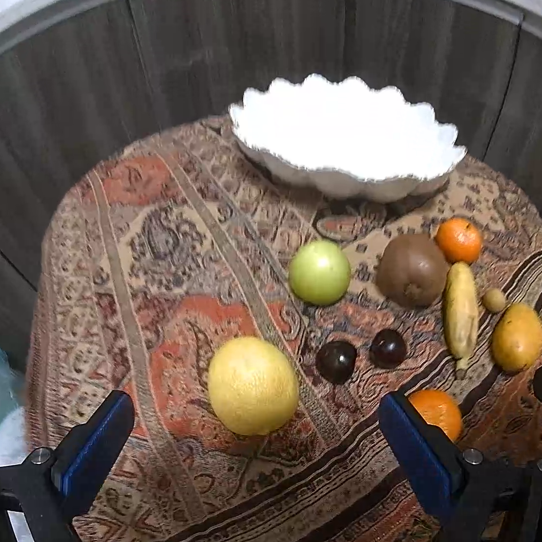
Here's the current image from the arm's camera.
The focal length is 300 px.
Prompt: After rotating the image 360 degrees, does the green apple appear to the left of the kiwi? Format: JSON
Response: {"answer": "yes"}

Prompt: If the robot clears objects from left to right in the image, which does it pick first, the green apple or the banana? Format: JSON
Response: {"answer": "the green apple"}

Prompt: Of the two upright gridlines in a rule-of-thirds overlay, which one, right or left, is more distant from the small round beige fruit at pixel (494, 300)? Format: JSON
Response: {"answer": "left"}

